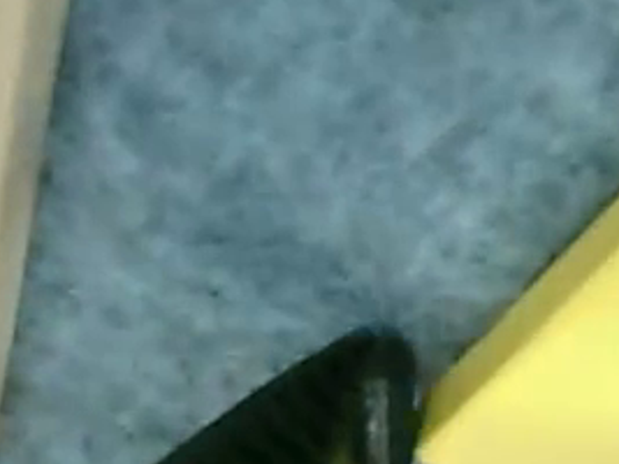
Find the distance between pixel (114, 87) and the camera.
roughly 4.1 inches
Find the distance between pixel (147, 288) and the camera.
roughly 4.6 inches
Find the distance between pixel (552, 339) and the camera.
roughly 3.9 inches
